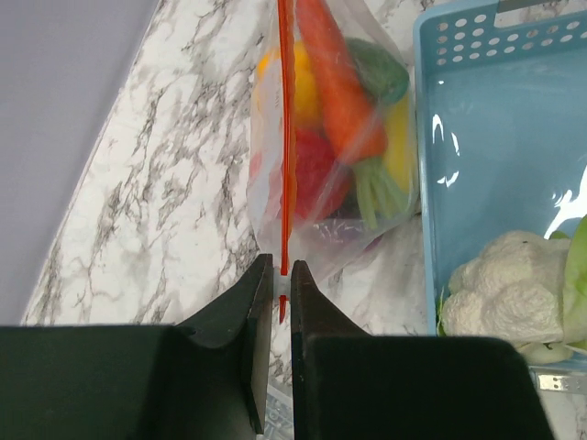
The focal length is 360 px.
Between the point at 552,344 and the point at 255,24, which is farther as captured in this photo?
the point at 255,24

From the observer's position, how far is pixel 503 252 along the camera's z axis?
0.246m

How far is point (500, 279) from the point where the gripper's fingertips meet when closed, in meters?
0.162

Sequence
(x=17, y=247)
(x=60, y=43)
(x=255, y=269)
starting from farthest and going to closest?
(x=17, y=247) → (x=60, y=43) → (x=255, y=269)

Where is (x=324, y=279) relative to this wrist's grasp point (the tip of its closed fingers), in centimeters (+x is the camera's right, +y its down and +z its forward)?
(3.5, 3.6, 21.4)

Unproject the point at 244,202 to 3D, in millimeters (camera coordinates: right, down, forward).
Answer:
(-61, -26, 425)

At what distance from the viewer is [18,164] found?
1.505 feet

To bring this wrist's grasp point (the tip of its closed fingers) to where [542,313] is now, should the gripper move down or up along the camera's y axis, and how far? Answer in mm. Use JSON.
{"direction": "down", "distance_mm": 33}

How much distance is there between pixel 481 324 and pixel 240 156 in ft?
1.034

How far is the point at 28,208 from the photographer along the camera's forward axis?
489mm

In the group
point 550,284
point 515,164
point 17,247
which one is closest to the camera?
point 550,284

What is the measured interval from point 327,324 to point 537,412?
5.3 centimetres

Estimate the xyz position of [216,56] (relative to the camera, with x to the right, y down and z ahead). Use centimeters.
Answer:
(-10.6, -22.6, 47.9)

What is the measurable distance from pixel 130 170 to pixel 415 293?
15.89 inches

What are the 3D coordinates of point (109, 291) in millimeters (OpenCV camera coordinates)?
(-247, 90, 472)

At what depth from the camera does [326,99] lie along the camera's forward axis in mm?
229

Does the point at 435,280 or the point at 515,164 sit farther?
the point at 515,164

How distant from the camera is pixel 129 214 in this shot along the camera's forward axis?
0.484m

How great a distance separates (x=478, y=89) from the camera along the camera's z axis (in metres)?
0.349

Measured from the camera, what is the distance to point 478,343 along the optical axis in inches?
1.35

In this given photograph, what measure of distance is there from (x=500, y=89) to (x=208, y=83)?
34.5cm

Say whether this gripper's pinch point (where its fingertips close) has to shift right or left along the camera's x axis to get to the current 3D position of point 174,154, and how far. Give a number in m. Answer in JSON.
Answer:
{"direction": "left", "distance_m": 0.154}

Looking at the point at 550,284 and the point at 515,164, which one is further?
the point at 515,164

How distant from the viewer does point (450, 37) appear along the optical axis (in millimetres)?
315

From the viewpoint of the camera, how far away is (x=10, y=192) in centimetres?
46.1

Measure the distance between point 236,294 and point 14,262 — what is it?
54.6 cm

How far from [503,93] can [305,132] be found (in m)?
0.231
